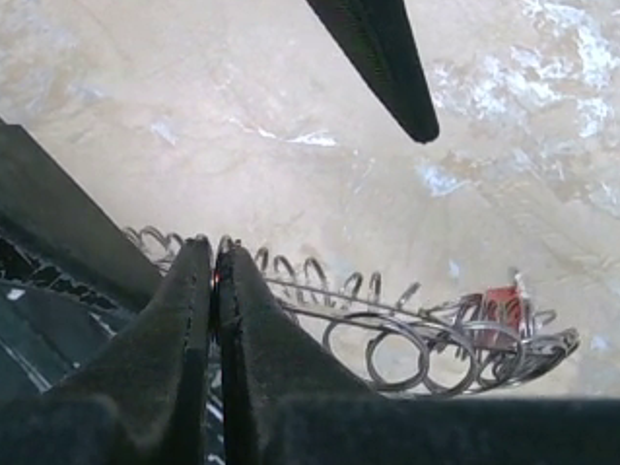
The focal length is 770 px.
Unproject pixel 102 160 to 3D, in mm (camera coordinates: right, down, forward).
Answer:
(-128, -44, 458)

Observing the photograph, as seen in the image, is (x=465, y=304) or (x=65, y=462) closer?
(x=65, y=462)

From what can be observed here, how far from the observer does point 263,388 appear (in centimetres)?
8.2

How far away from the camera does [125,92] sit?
46.0cm

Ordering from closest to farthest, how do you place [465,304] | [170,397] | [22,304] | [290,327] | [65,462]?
[65,462] < [170,397] < [290,327] < [465,304] < [22,304]

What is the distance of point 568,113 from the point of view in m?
0.406

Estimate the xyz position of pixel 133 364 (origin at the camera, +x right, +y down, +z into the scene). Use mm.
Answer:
(-21, 15, 88)

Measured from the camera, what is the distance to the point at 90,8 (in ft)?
1.547

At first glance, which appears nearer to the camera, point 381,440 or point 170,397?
point 381,440

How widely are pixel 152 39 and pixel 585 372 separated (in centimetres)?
30.4

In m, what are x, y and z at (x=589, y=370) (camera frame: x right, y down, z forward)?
(0.135, 0.067, 0.391)

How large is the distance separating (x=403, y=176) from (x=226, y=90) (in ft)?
0.379

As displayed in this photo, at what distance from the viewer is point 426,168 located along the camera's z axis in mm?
418

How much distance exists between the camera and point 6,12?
0.485 meters

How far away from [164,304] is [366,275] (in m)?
0.312

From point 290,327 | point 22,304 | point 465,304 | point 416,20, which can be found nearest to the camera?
point 290,327

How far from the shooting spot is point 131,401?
7.7cm

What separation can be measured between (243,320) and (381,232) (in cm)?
31.8

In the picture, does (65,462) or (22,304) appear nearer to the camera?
(65,462)

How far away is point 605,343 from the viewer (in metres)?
0.391

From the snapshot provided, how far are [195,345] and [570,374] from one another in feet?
1.093

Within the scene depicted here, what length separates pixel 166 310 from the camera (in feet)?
0.353

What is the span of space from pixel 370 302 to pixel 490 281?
6.2 cm
